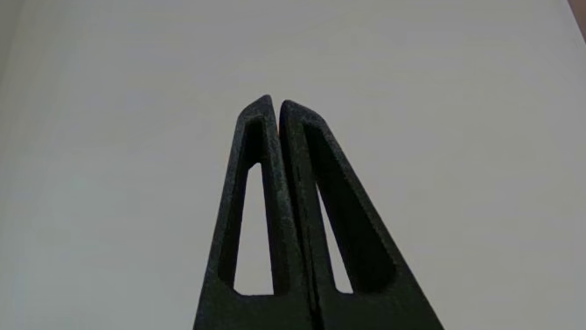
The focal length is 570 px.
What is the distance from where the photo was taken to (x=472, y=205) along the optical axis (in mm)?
326

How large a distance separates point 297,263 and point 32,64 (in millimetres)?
319

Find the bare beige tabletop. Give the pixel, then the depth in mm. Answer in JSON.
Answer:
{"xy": [378, 44], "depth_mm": 380}

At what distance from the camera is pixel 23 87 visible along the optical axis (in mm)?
335

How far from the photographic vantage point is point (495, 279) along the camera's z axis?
1.001 feet

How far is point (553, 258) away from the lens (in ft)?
1.03

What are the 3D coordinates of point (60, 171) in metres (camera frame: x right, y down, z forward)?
(-0.133, 0.004, 0.311)

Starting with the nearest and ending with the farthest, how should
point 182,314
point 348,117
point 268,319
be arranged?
1. point 268,319
2. point 182,314
3. point 348,117

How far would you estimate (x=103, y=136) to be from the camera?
1.065 feet

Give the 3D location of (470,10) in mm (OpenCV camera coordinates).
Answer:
(123, -109, 402)

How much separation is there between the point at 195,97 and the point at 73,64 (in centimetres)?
8.4

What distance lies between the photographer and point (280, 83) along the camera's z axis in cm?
35.6

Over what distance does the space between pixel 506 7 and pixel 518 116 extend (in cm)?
9.4

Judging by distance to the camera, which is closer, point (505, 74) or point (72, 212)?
point (72, 212)

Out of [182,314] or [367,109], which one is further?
[367,109]

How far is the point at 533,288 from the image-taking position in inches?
12.01

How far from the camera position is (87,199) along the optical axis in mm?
304

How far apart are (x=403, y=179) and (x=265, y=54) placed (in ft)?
0.40
